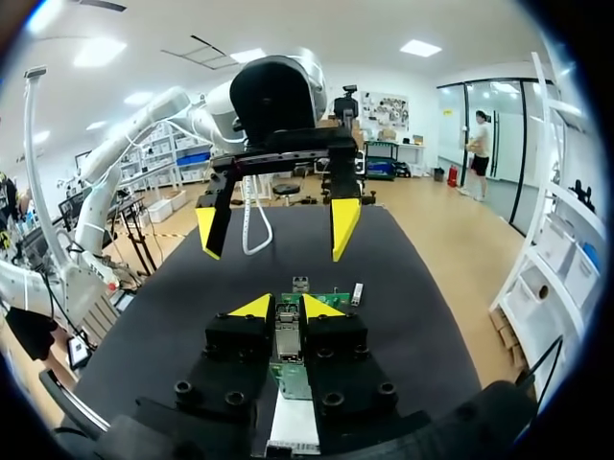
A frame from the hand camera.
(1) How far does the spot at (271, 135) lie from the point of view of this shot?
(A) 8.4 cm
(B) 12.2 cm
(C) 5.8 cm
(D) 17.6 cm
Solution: D
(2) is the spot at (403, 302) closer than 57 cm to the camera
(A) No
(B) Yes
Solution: B
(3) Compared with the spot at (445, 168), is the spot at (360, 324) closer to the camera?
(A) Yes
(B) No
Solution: A
